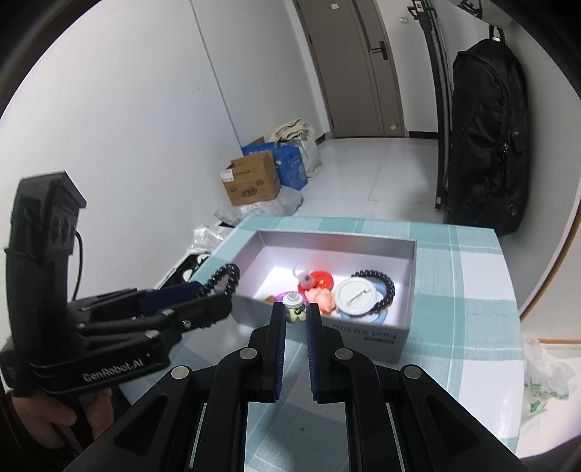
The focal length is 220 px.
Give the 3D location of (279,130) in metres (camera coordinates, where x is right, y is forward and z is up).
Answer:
(-0.113, 1.347, 0.814)

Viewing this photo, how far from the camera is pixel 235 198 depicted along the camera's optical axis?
118.1 centimetres

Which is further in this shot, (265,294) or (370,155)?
(370,155)

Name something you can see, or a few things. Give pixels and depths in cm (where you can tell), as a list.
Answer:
- plastic bag [545,374]
- small yellow-and-white charm [293,309]: 12.2 cm
- white badge [356,296]: 20.9 cm
- box [410,268]

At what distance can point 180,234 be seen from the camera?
3.356 ft

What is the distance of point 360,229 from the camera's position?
32.6cm

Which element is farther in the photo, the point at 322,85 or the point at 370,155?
the point at 322,85

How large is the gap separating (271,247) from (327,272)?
76 millimetres

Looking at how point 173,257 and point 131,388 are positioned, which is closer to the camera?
point 131,388

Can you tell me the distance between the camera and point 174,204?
96.3 cm

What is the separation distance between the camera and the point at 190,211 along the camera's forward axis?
1.06 m

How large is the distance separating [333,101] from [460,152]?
7.315 feet

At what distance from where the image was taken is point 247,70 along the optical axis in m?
1.17

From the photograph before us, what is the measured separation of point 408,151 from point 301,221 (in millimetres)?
1791

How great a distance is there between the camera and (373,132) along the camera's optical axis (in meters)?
2.10

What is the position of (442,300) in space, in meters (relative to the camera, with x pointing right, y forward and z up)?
(0.155, 0.197, -0.052)

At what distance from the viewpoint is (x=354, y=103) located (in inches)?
77.05

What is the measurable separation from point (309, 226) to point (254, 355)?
30.2 centimetres
